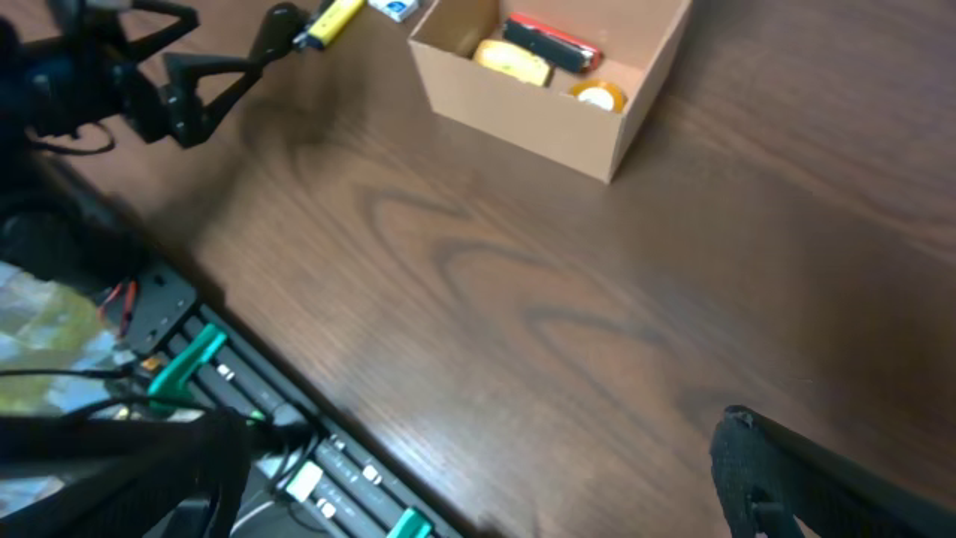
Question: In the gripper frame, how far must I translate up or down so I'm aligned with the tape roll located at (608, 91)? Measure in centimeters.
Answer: You need 3.3 centimeters up.

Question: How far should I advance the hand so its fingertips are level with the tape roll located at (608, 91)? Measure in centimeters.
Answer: Approximately 40.3 centimeters.

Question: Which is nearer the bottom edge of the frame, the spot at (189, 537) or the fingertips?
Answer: The spot at (189, 537) is nearer the bottom of the frame than the fingertips.

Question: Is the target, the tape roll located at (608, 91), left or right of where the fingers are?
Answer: That's right.

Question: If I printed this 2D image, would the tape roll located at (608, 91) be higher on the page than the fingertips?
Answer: Yes.

